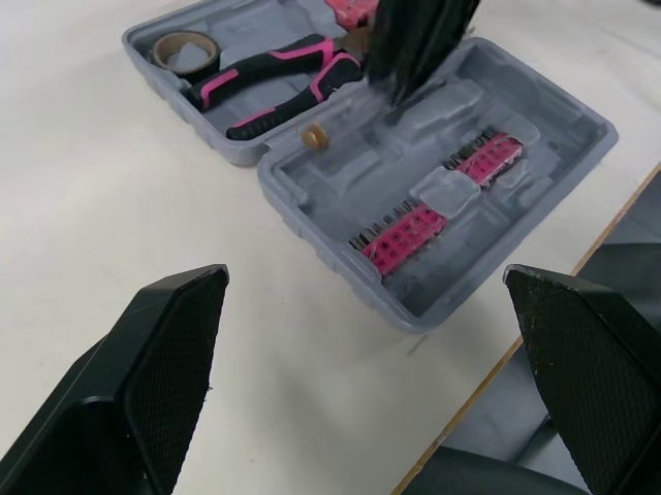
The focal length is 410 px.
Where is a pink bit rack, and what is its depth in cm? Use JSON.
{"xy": [429, 212], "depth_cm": 20.6}
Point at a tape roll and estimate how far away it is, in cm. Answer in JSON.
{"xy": [179, 50], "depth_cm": 25.4}
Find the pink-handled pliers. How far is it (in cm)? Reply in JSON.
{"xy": [256, 68], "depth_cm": 24.4}
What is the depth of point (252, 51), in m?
0.25
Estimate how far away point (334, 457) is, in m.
0.16
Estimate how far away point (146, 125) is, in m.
0.23
